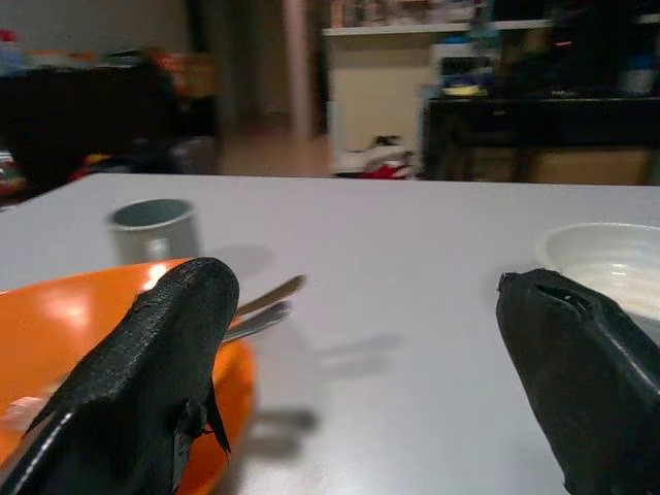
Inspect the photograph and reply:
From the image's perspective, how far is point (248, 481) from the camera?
0.228 m

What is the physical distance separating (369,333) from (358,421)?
8.9cm

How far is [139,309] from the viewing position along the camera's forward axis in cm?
7.2

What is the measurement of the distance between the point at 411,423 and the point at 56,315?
0.827 ft

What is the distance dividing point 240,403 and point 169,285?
0.201m

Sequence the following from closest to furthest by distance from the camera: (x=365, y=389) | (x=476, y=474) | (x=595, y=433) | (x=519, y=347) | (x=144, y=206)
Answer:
(x=595, y=433), (x=519, y=347), (x=476, y=474), (x=365, y=389), (x=144, y=206)

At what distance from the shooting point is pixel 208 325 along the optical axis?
83 mm

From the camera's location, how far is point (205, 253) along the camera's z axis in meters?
0.479

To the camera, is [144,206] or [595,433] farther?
[144,206]

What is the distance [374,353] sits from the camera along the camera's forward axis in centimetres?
31.8

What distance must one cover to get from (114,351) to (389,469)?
0.209 metres

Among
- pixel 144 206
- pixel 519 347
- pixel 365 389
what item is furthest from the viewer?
pixel 144 206

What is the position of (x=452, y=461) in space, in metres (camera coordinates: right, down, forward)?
(0.066, 0.119, 0.234)

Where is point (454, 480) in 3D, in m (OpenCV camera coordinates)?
(0.064, 0.124, 0.224)

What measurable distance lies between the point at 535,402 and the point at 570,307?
0.94 inches

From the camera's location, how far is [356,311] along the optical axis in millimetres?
367

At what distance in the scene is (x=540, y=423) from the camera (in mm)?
85

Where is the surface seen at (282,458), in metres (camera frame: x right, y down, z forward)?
(-0.029, 0.120, 0.240)

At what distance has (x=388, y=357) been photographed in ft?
1.031

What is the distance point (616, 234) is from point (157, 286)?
393 mm

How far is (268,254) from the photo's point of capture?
0.472 meters

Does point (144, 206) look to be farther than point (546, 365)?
Yes

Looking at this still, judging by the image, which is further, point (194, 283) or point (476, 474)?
point (476, 474)
